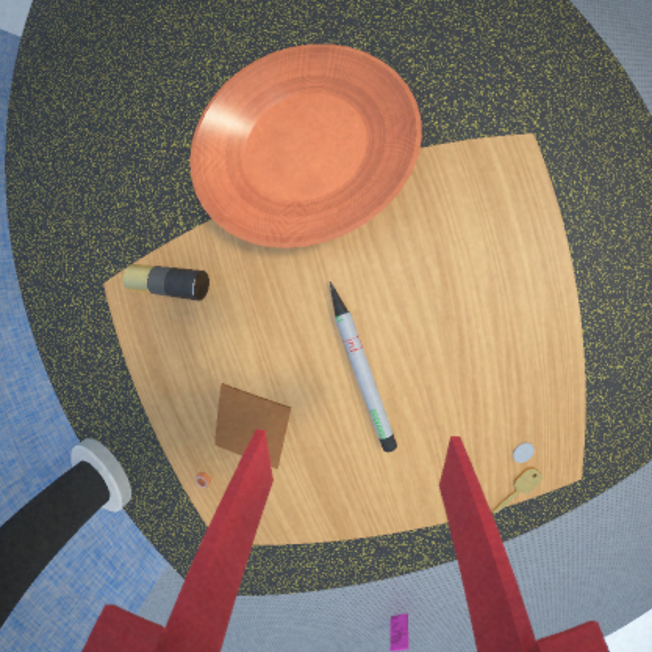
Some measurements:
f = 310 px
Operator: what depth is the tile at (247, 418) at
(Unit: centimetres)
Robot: 22.3
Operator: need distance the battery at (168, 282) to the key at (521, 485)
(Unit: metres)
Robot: 0.306
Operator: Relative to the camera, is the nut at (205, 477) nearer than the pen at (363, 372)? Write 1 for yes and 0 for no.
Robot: 0
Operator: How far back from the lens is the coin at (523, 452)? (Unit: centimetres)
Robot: 18.9
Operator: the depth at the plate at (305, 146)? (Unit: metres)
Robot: 0.184
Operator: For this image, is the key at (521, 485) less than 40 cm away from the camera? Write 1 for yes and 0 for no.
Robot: 1
